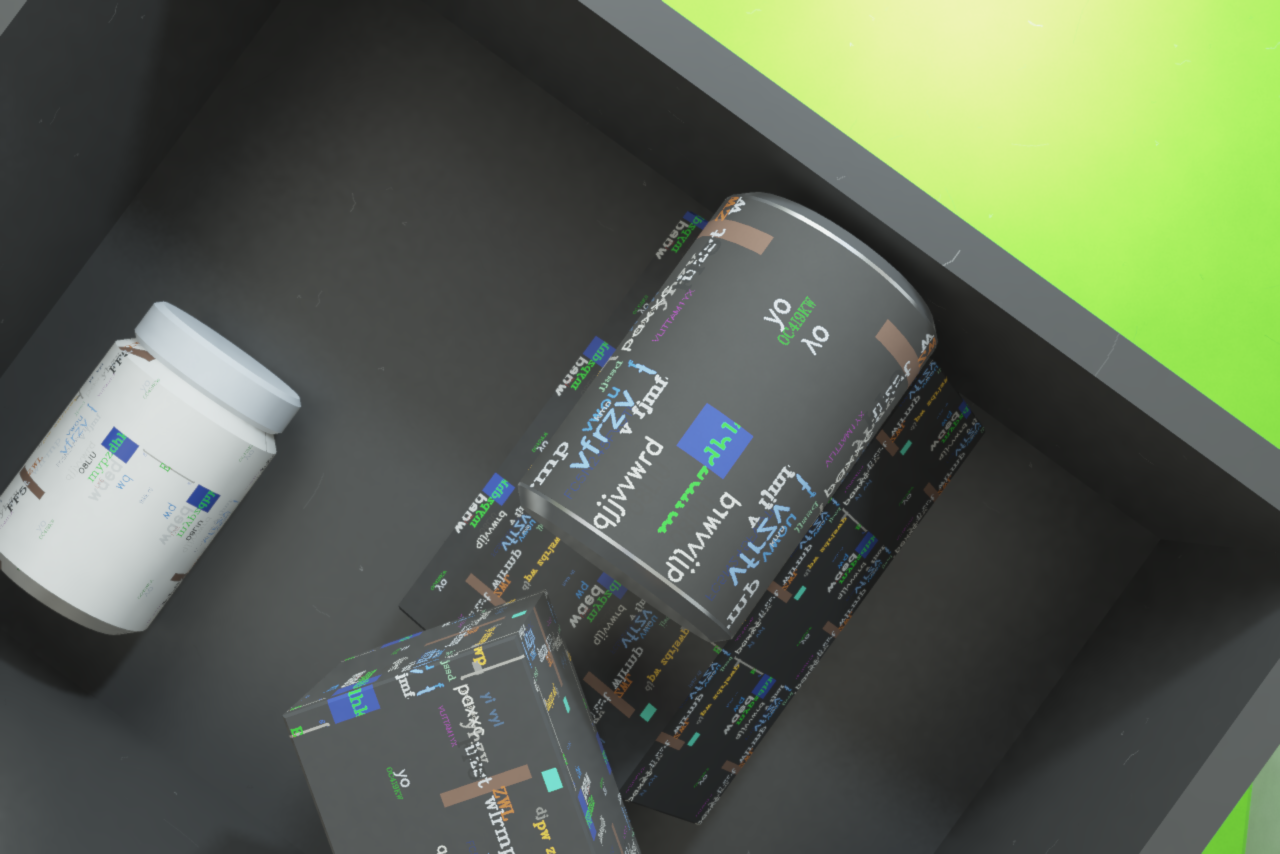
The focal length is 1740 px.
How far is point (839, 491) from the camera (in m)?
0.521
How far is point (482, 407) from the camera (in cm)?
63.0
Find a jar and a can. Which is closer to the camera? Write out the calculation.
Jar: at (141, 472), depth ≈ 56.5 cm
Can: at (732, 411), depth ≈ 45.9 cm
Depths: 45.9 < 56.5
Closer: can
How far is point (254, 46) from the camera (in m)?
0.634
